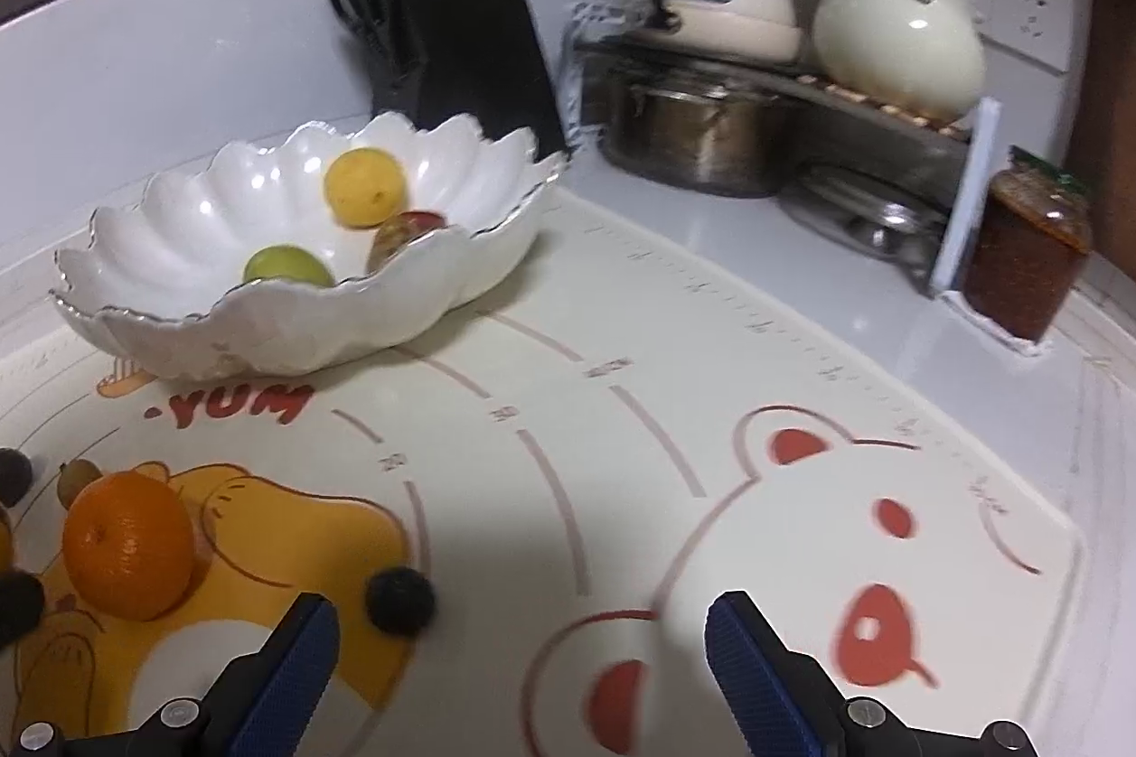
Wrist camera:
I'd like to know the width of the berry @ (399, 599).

22 millimetres

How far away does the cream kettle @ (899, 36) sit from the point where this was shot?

263 millimetres

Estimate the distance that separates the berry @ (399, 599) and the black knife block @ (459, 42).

390 millimetres

